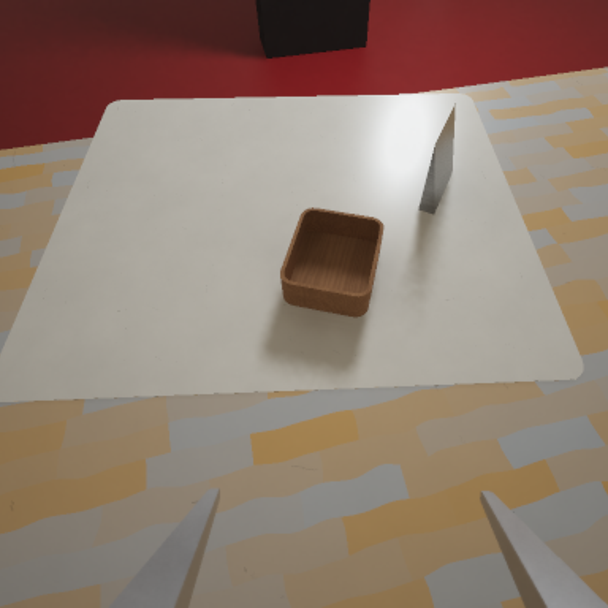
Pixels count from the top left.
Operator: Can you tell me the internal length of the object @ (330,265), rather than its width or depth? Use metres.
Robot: 0.093 m
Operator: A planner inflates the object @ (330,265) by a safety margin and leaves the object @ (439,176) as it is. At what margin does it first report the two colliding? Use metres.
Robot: 0.073 m
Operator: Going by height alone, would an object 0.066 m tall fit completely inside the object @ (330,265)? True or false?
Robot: false
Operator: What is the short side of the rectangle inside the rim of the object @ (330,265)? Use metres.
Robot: 0.078 m
